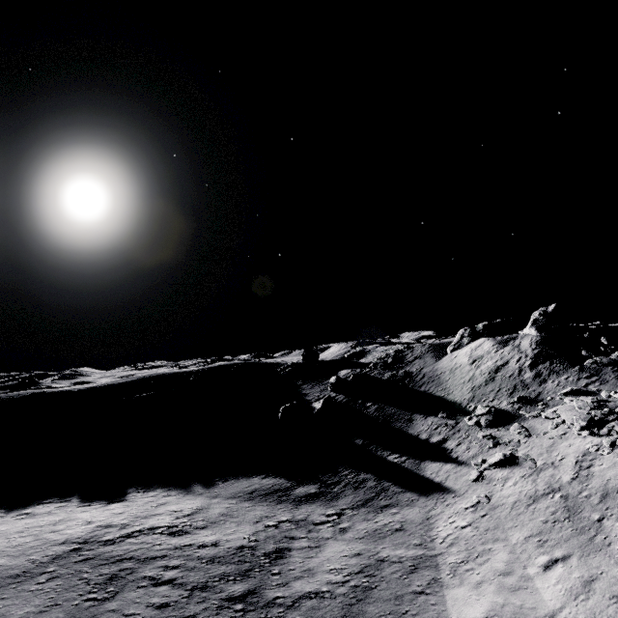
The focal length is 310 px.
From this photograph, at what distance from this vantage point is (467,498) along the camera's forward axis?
18.9m

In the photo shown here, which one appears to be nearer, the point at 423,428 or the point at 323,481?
the point at 323,481

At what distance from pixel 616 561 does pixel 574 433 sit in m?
9.81

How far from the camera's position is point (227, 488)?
79.9 ft

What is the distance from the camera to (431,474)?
22.2 meters

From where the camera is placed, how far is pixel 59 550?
16703 millimetres

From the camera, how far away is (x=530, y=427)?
891 inches

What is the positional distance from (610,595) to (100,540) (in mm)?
23800

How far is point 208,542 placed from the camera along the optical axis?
17.2 meters

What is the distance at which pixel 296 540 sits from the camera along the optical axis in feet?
56.9

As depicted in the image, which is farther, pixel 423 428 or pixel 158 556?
pixel 423 428

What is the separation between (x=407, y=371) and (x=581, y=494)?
23874 millimetres

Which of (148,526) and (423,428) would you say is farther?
(423,428)

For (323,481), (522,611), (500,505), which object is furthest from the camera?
(323,481)

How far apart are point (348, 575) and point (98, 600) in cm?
1080

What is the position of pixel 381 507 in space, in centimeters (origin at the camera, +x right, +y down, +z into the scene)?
(471, 1282, 1997)

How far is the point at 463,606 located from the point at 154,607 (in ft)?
40.6

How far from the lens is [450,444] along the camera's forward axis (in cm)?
2472

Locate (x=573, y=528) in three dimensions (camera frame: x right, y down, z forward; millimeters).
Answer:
(12406, 10320, 14516)

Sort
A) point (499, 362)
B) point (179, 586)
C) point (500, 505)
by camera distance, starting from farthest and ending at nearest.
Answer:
point (499, 362) → point (500, 505) → point (179, 586)

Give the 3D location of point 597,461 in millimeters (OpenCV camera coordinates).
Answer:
(16383, 8644, 17562)

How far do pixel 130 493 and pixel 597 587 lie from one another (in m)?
28.2

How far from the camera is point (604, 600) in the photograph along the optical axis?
36.2ft
